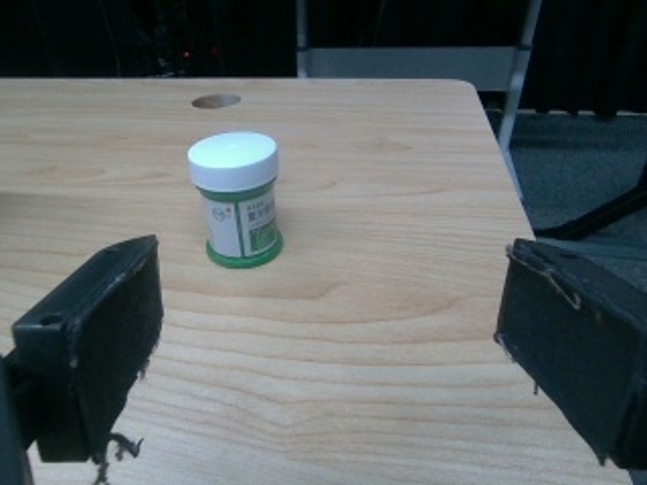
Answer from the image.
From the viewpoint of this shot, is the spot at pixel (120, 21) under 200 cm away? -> Yes.
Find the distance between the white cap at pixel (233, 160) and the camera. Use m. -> 0.19 m from the camera.
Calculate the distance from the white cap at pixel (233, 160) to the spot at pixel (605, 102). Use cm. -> I'd say 209 cm.
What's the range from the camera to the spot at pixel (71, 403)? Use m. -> It's about 0.06 m away.
